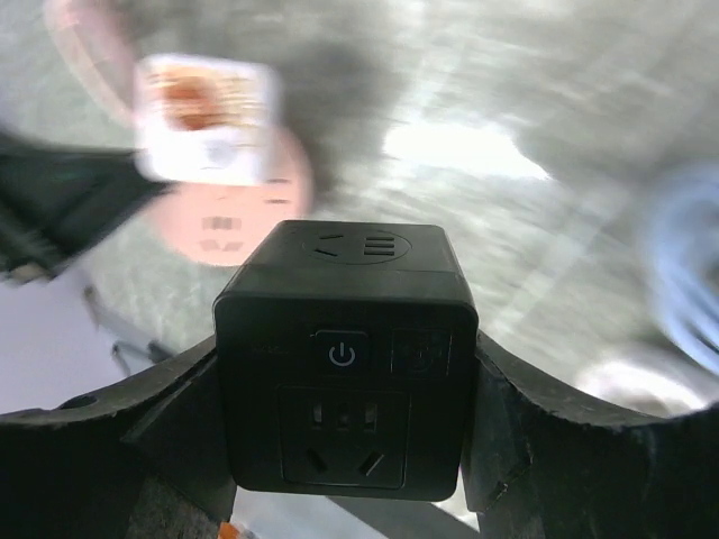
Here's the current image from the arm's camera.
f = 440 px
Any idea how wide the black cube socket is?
5.9 cm

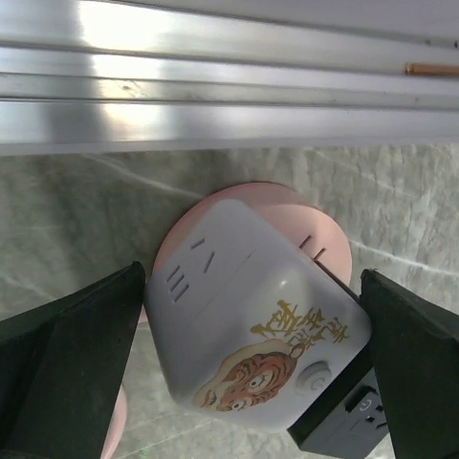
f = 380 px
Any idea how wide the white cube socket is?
7.0 cm

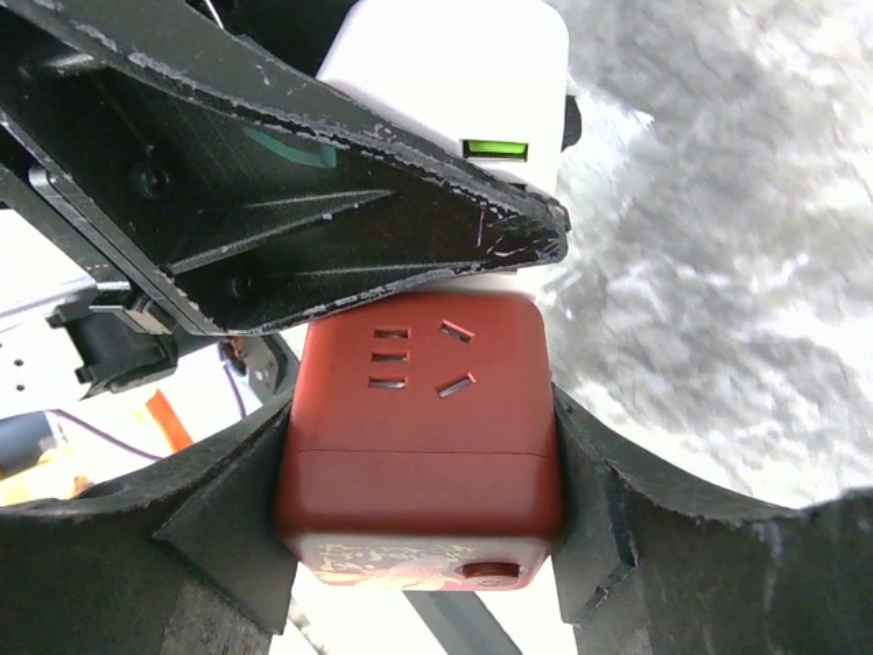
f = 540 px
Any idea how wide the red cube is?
5.3 cm

